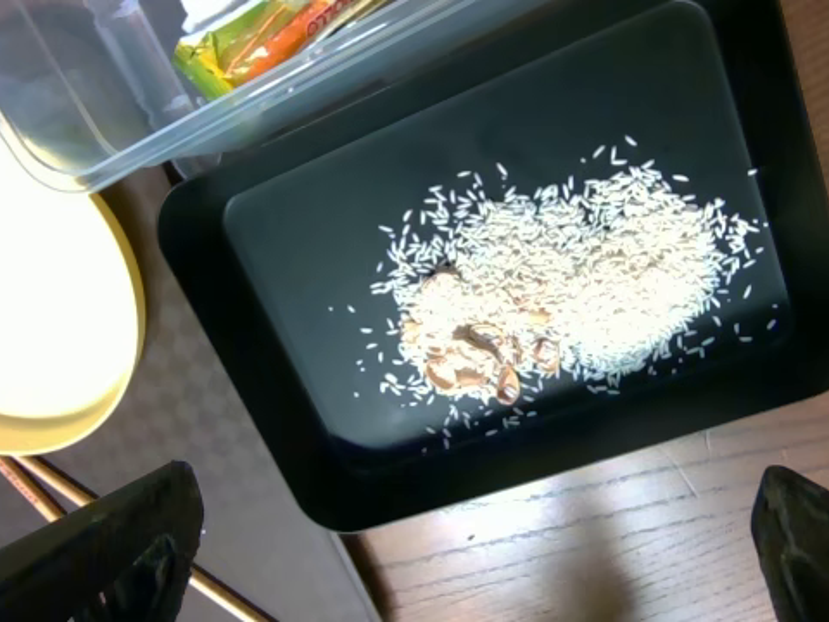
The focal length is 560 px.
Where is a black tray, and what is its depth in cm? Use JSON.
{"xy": [669, 71], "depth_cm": 24.4}
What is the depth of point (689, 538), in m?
0.311
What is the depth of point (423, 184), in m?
0.268
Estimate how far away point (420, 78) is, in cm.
25.0
